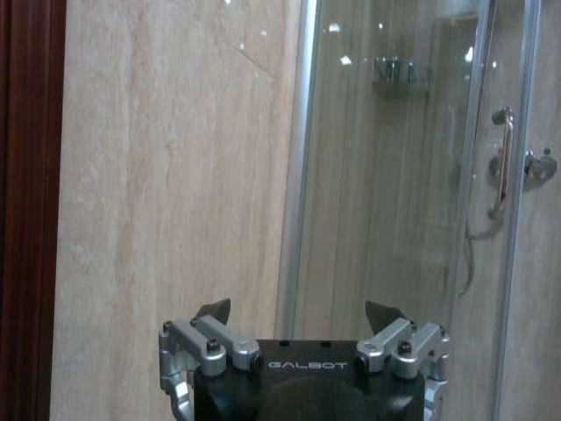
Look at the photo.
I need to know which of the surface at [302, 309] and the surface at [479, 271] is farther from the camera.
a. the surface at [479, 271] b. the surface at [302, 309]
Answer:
b.
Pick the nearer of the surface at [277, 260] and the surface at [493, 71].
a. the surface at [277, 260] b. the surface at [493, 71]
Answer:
b.
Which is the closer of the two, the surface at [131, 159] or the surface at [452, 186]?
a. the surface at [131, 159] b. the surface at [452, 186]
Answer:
a.
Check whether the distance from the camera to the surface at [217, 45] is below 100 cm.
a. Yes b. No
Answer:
a.
